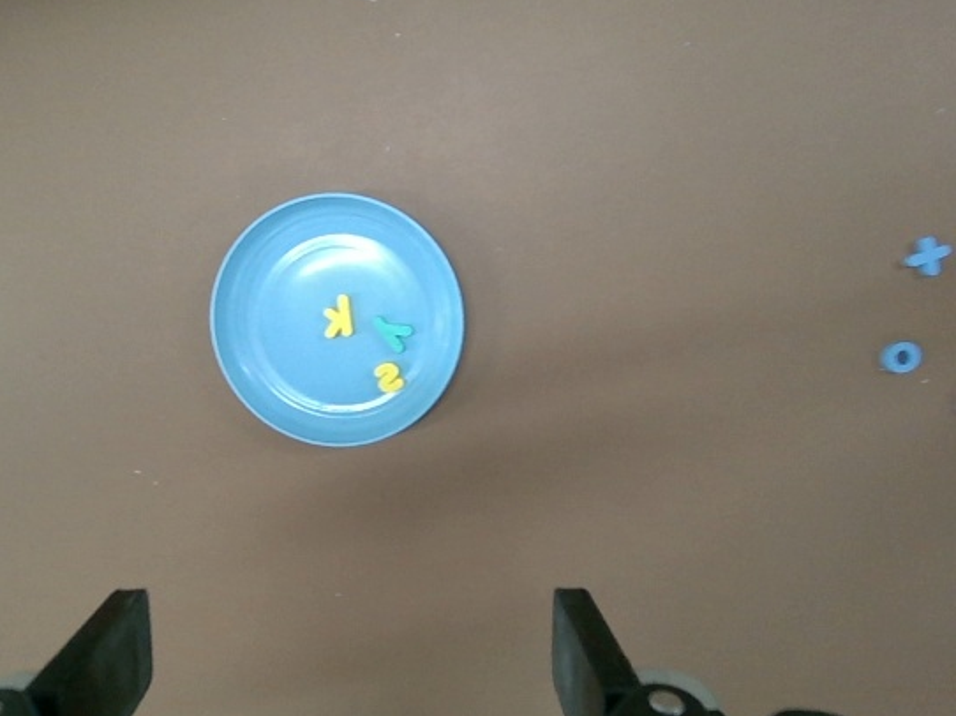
How far in front of the end effector tip, along its axis, is the blue plate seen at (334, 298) (centimetres)? Leave out the unit. Answer: 38.7
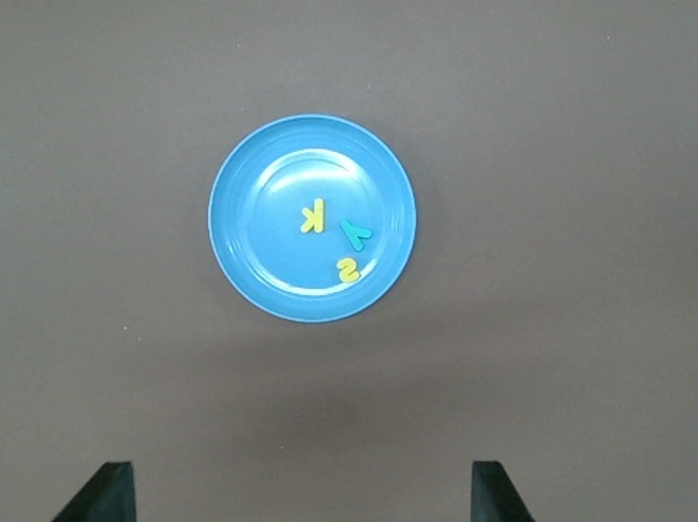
How far in front of the end effector tip, along its axis, is the blue plate seen at (312, 207) (centimetres)? Leave out the unit. Answer: 40.3
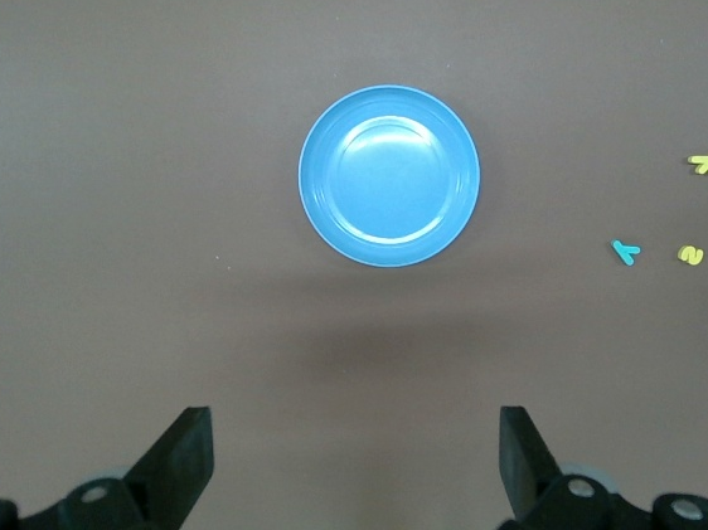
How far in front of the end effector tip, along its axis, is the blue plate seen at (388, 157) (centimetres)? Leave out the unit. Answer: 39.3
